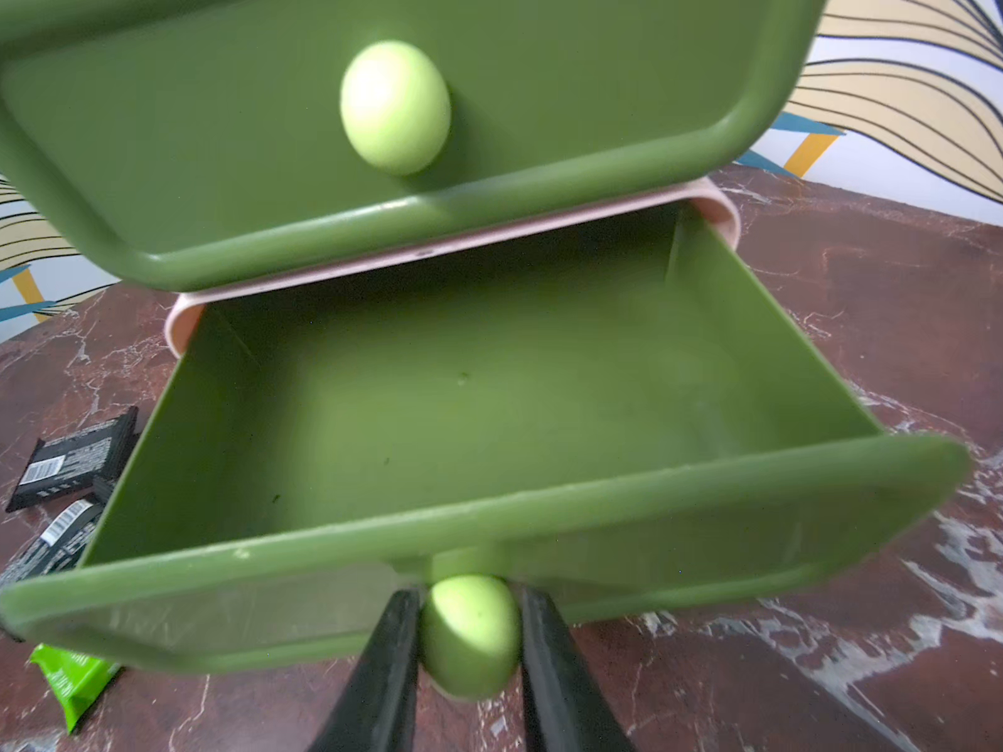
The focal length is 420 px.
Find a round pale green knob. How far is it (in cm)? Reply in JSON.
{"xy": [396, 108], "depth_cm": 8.7}
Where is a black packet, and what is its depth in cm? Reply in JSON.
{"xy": [90, 453], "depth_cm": 29.3}
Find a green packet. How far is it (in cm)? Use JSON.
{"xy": [78, 673], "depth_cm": 20.2}
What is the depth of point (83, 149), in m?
0.102
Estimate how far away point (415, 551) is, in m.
0.076
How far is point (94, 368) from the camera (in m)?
0.380
